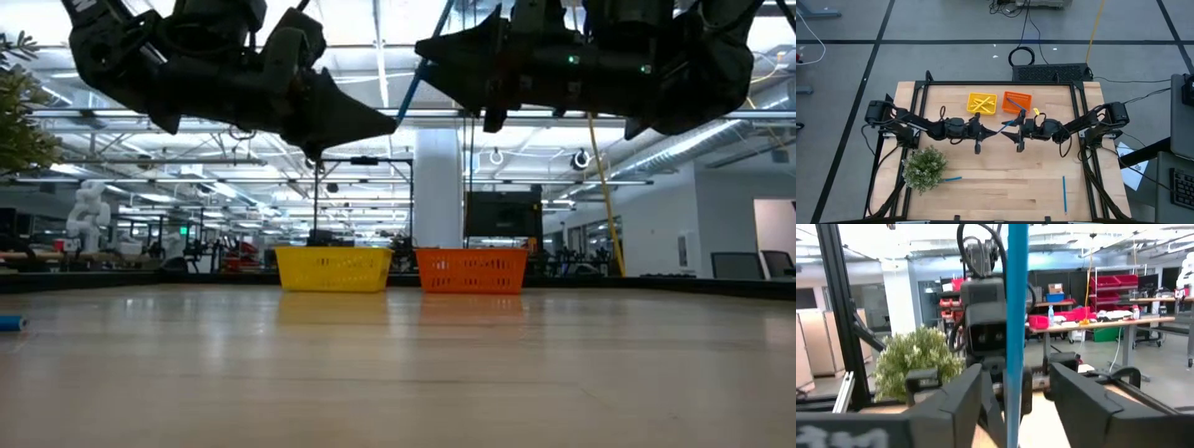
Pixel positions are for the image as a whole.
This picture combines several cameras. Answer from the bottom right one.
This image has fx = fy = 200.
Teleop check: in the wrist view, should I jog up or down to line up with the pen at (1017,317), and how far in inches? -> up by 1.3 in
